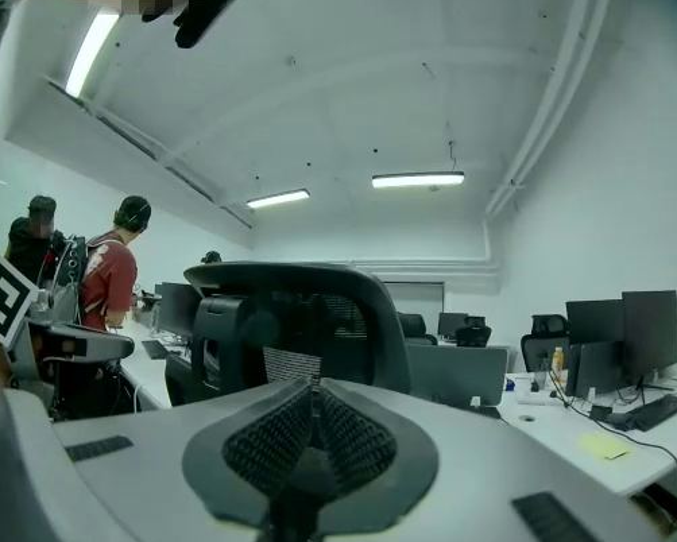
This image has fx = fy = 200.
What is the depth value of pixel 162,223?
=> Approximately 2.78 m.
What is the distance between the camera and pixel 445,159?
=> Approximately 2.81 m.
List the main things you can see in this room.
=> There are office chairs, desks, monitors, a keyboard, a bottle, a yellow paper, ceiling lights, pipes and a few people, with a gripper in front.
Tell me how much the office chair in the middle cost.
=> The photo can't show what the chair cost, so I can't tell.
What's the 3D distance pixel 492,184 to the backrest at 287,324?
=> Approximately 4.26 m.
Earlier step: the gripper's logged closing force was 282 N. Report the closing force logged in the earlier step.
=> 282 N
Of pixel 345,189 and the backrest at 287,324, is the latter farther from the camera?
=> No.
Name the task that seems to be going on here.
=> Unclear; the gripper isn't holding anything.
